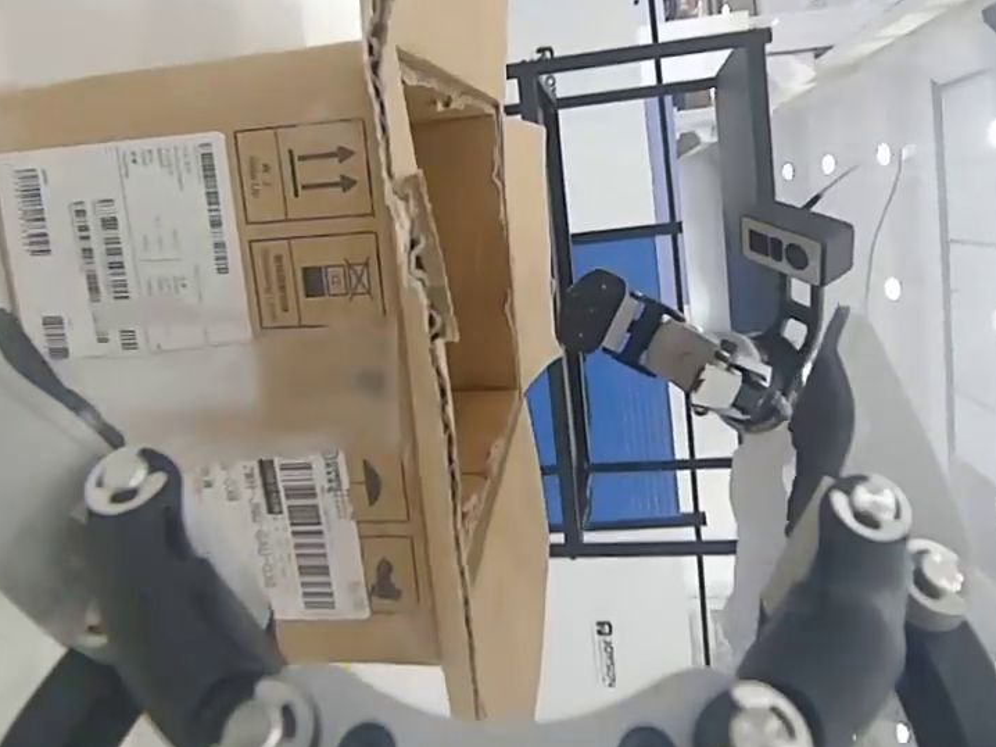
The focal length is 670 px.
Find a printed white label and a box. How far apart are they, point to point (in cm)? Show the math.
Printed white label: at (122, 238), depth ≈ 23.7 cm
Box: at (289, 268), depth ≈ 23.2 cm
Offset in the image plane ≈ 6.4 cm
Depth offset = 23.7 - 23.2 = 0.5 cm
Total distance = √(offset in the image plane² + depth offset²) = √(6.4² + 0.5²) = 6.4 cm
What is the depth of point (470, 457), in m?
0.421
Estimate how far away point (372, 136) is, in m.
0.222
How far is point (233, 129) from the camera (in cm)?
22.6
